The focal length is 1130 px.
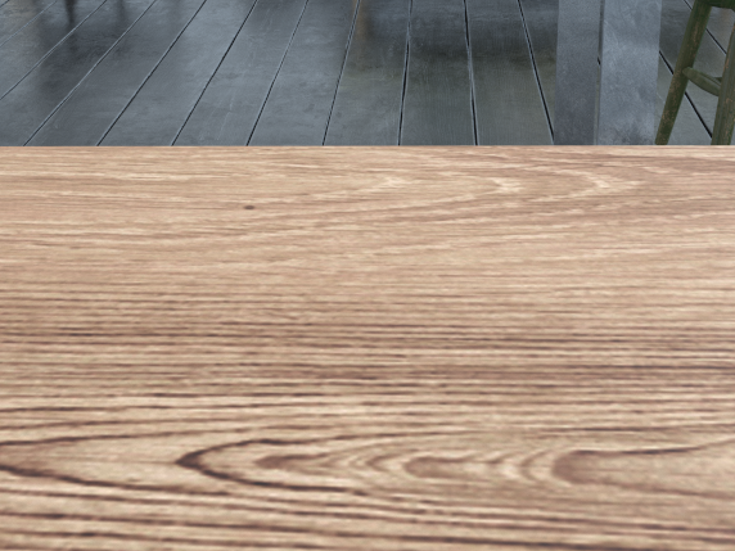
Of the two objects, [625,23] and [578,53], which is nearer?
[625,23]

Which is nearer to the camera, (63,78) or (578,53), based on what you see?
(578,53)

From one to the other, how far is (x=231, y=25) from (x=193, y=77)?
51cm

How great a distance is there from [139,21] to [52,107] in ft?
2.59

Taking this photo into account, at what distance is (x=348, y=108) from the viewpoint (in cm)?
274

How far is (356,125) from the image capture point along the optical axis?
2645 millimetres

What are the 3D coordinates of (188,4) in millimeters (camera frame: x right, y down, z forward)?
(-595, -894, 3664)

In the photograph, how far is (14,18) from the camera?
3.57 m

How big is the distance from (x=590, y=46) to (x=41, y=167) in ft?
6.92

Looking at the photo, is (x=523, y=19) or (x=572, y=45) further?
(x=523, y=19)

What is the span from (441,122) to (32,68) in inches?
48.0

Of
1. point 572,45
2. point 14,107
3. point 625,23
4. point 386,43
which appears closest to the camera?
point 625,23

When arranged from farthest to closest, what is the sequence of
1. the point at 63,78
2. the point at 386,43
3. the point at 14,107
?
the point at 386,43
the point at 63,78
the point at 14,107

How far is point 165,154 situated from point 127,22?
3.45m

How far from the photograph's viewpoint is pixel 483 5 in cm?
356

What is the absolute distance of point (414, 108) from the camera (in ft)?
8.97

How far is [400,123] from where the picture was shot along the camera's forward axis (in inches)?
105

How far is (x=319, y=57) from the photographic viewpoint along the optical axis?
123 inches

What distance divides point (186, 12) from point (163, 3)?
158mm

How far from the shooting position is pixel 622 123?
65.1 inches

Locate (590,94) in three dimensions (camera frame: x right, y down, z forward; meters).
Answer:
(0.45, -0.36, 2.25)

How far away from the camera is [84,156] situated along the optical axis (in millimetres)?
205

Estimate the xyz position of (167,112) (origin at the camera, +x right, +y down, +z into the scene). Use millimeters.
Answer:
(-493, -399, 2754)
